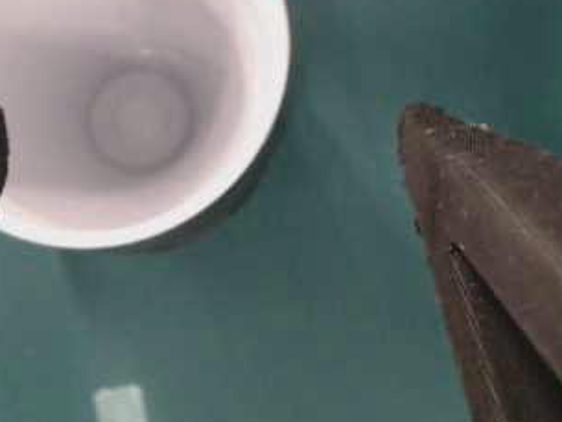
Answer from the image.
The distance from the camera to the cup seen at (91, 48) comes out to 0.299 m.
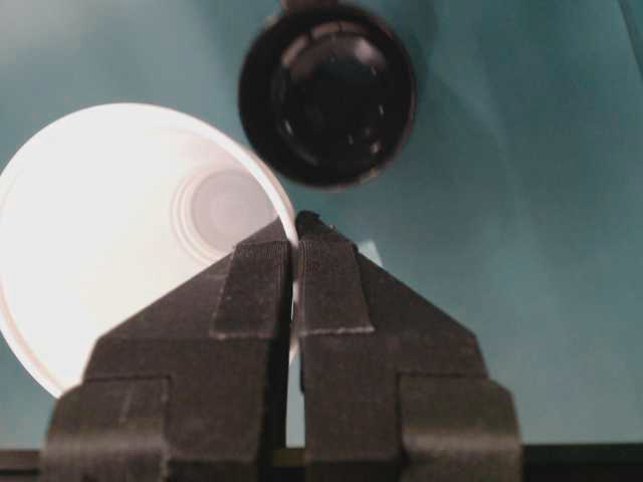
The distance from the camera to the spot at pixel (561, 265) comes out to 0.325 m.
